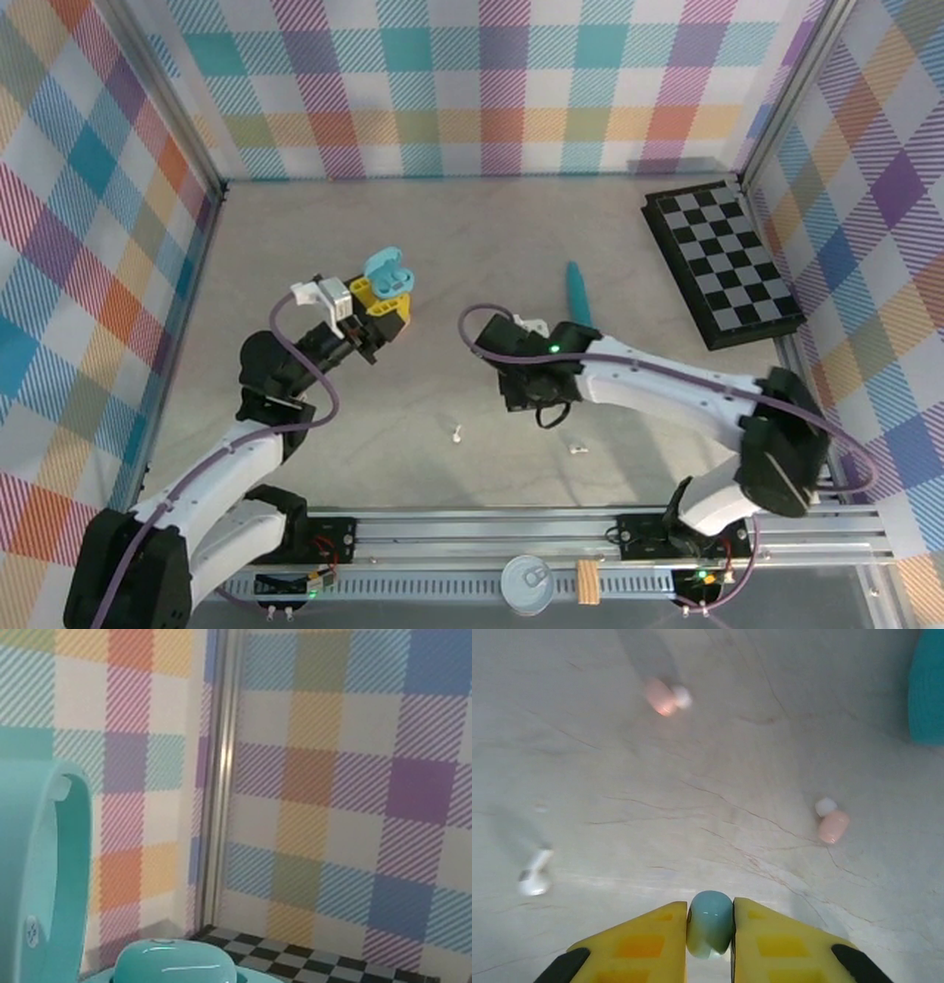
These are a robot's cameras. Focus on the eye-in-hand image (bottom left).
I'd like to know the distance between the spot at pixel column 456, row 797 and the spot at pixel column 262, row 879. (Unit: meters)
0.342 m

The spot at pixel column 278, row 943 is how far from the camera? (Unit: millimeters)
817 mm

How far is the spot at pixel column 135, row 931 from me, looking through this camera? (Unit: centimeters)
85.2 cm

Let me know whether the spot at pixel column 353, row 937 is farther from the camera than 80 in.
nope

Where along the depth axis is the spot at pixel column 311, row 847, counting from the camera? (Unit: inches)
35.0 in

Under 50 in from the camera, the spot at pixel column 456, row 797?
yep

